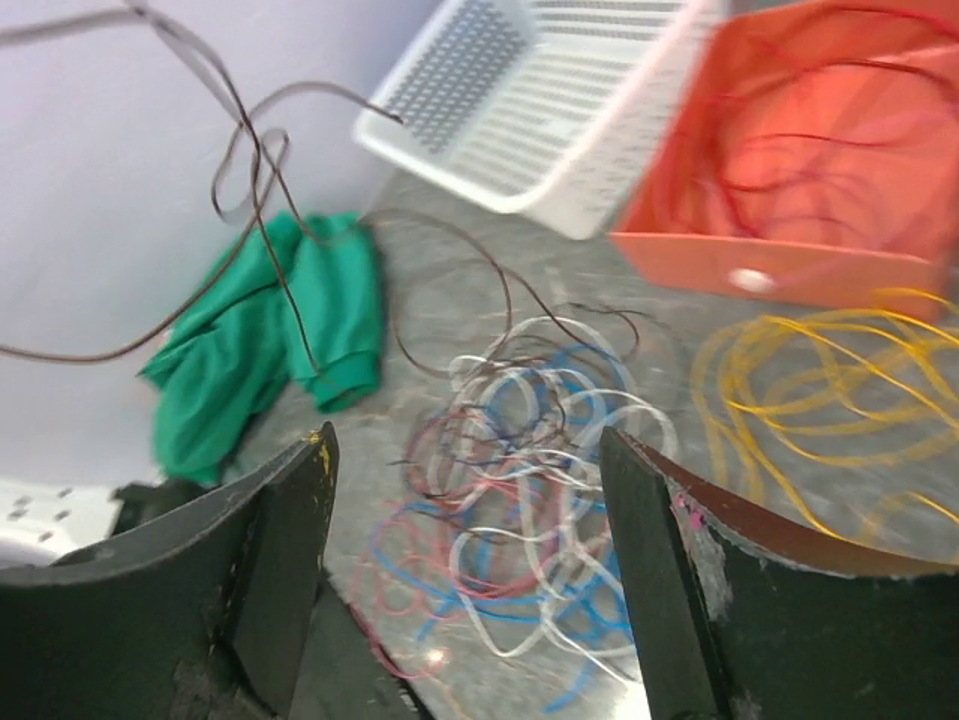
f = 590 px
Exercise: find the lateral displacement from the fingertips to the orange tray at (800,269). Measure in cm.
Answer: Something like 18.5 centimeters to the right.
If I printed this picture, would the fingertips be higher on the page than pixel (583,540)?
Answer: Yes.
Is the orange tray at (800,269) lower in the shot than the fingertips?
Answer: No.
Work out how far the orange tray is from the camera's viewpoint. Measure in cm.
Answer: 32.6 centimeters from the camera.
